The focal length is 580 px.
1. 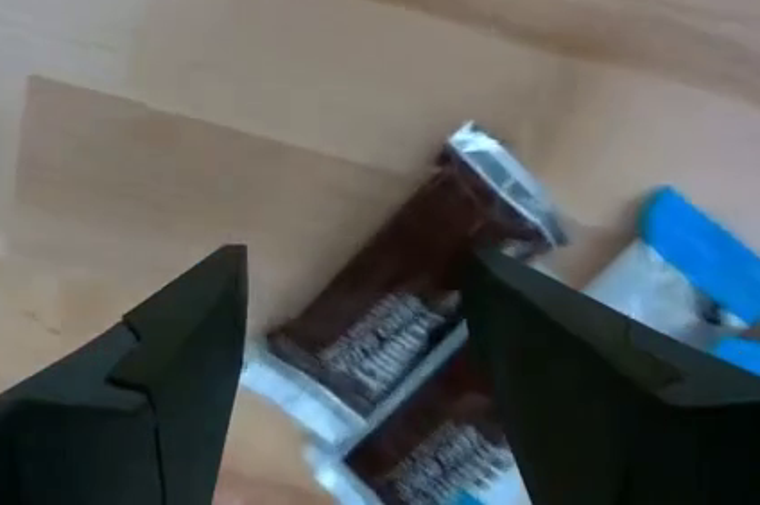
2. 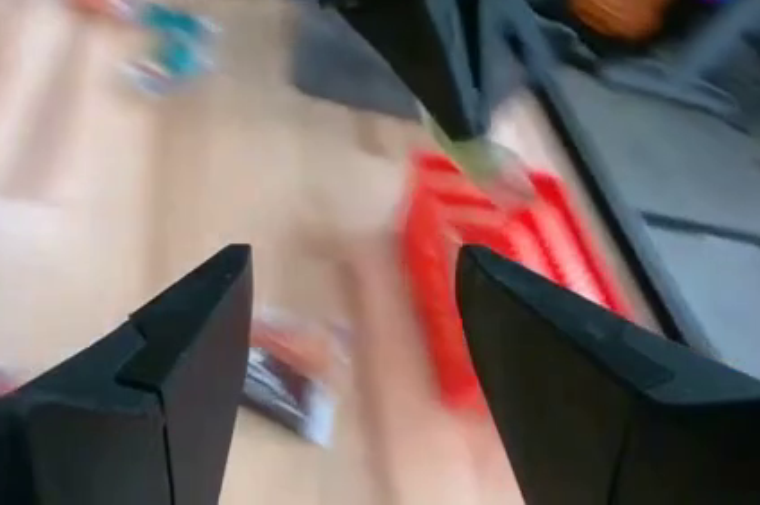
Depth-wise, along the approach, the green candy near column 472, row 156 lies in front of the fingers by one hundred twenty-three millimetres.
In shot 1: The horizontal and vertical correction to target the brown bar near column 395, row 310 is five millimetres right and eleven millimetres down.
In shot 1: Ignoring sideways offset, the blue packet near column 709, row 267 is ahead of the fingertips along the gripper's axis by seven millimetres.
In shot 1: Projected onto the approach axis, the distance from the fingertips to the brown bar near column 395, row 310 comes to six millimetres.
